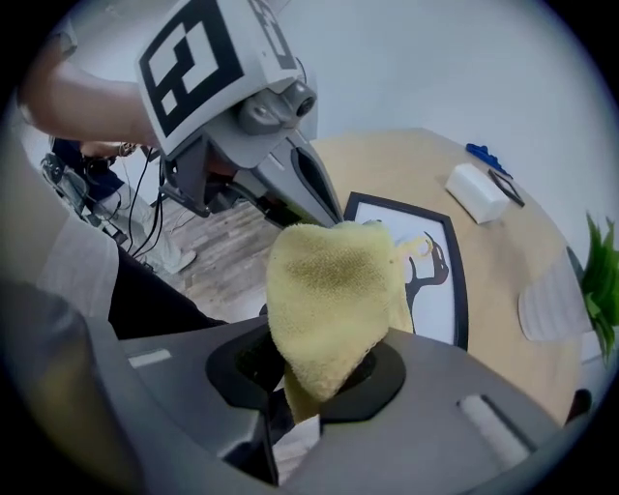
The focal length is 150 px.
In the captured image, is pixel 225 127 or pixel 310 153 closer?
pixel 225 127

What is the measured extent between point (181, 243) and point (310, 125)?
1.99m

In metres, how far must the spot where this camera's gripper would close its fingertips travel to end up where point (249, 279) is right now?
0.98

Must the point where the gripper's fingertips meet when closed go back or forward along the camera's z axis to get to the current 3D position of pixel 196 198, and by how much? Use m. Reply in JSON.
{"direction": "back", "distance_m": 0.033}

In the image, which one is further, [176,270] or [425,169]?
[176,270]

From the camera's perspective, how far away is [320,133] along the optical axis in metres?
1.46

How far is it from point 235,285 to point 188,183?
3.457 ft

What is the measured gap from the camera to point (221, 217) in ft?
4.44

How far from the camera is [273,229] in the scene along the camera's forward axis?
1.20 metres

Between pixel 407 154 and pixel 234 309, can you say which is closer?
pixel 407 154

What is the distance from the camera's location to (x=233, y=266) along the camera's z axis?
40.63 inches

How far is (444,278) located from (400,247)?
0.06 metres

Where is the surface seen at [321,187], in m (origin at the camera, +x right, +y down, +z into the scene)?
(0.010, -0.051, 0.129)

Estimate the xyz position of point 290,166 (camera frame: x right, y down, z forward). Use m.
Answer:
(-0.013, -0.049, 0.088)

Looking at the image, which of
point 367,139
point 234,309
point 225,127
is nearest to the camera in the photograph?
point 225,127

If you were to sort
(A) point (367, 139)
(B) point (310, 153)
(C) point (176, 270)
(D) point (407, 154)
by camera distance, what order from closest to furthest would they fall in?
1. (B) point (310, 153)
2. (D) point (407, 154)
3. (A) point (367, 139)
4. (C) point (176, 270)

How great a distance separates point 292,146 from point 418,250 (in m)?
0.17

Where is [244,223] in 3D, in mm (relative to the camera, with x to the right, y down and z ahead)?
(-609, -175, 1268)

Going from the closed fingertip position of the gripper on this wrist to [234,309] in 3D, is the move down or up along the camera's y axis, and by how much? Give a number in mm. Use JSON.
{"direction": "down", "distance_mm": 396}

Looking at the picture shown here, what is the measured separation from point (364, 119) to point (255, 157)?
133.4cm

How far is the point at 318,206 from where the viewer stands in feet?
0.35

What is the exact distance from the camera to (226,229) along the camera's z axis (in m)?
1.25

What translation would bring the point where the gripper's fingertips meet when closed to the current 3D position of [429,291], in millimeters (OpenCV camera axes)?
(127, -4, 12)

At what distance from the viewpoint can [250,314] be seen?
844 millimetres

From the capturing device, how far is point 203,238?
1.22m

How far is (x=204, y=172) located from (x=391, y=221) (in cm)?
19.6

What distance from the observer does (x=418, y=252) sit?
0.14 meters
